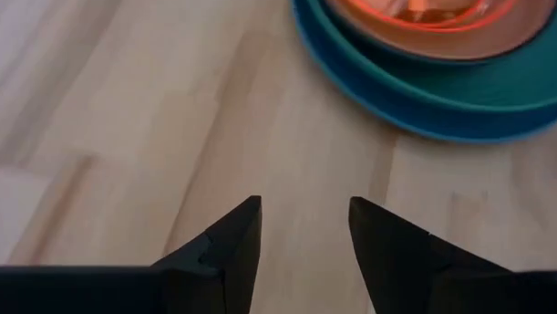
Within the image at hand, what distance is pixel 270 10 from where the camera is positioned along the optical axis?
0.847ft

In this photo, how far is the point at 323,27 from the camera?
0.21 meters

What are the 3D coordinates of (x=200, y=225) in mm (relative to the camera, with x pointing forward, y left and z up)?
(198, 53, -46)

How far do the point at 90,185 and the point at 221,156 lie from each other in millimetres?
91

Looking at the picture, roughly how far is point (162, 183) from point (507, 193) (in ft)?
0.83

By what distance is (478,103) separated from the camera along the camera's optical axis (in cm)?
21.1

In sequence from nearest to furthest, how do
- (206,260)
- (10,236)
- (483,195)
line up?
(206,260) → (10,236) → (483,195)

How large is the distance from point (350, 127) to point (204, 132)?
4.34 inches

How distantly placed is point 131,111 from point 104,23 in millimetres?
87

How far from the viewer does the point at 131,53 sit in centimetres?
23.8

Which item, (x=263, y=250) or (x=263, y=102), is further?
(x=263, y=102)

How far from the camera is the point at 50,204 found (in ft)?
0.65

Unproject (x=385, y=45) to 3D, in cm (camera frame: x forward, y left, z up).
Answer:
(20.0, -7.3, 7.6)

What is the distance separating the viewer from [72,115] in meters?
0.22

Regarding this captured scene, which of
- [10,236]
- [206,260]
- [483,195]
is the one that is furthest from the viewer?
[483,195]

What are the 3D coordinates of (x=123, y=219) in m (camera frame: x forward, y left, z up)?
(0.197, 0.103, -0.042)

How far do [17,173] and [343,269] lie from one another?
0.757 ft

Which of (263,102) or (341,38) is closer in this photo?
(341,38)

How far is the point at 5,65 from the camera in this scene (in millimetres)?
229

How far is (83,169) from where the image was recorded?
0.676ft

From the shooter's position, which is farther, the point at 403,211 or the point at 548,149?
the point at 548,149

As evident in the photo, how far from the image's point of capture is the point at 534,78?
0.21m

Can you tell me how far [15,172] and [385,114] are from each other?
10.19 inches
